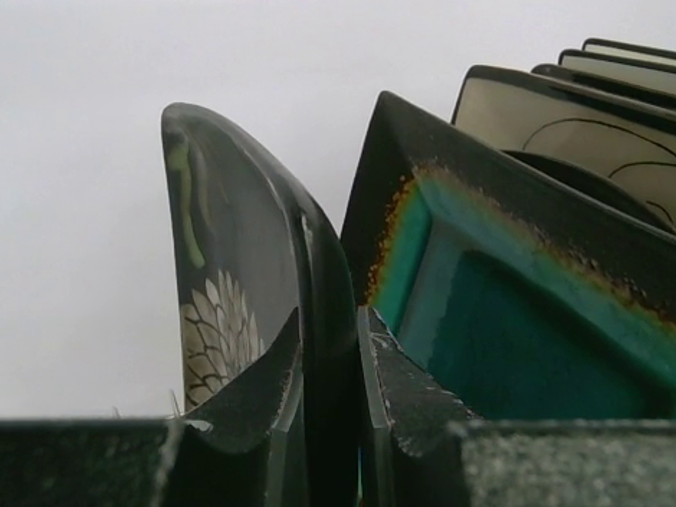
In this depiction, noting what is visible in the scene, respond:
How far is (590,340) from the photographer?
17.1 centimetres

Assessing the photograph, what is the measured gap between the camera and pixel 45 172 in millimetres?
361

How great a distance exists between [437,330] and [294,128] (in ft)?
0.664

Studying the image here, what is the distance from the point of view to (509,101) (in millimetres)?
256

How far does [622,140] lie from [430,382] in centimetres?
15.7

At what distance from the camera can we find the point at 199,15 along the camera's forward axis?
34.1 cm

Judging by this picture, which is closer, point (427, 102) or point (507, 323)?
point (507, 323)

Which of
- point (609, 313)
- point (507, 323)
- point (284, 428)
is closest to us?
point (284, 428)

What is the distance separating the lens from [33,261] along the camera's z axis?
383mm

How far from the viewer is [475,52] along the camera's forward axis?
0.394m

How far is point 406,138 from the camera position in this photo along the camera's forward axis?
24.5 cm

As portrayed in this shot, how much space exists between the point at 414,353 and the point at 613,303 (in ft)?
0.362

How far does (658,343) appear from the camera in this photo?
0.148 metres

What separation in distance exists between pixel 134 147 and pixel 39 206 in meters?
0.074

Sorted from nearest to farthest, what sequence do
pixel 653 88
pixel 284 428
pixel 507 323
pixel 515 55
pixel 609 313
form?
pixel 284 428 < pixel 609 313 < pixel 507 323 < pixel 653 88 < pixel 515 55

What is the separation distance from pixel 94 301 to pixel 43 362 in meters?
0.063

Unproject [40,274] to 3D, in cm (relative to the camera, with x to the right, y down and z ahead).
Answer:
(-20.4, 1.4, 38.8)

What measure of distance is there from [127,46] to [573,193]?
28.5cm

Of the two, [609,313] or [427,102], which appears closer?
[609,313]

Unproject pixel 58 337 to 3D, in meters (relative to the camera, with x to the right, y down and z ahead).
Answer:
(-0.204, 0.061, 0.411)

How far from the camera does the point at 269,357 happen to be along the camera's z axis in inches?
4.15

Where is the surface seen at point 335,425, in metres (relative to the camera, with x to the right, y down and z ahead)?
(0.000, 0.033, 0.109)

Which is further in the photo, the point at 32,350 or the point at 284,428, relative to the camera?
the point at 32,350
